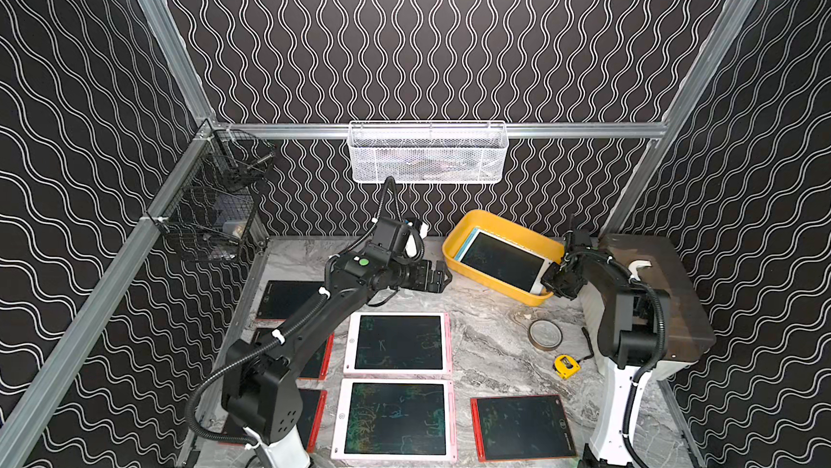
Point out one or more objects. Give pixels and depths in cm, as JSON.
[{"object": "yellow tape measure", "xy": [565, 366], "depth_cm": 91.8}, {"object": "black wire mesh basket", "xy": [212, 209], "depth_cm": 91.8}, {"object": "white wire mesh basket", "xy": [384, 152], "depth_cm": 129.8}]
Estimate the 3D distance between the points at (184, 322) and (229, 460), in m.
0.333
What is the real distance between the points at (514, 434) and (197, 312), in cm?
83.3
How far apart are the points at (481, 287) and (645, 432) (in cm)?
53.6
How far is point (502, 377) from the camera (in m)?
0.925
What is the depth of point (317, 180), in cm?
110.4
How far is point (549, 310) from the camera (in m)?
1.047
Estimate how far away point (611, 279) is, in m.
0.684
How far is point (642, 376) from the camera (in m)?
0.604
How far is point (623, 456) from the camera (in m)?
0.647
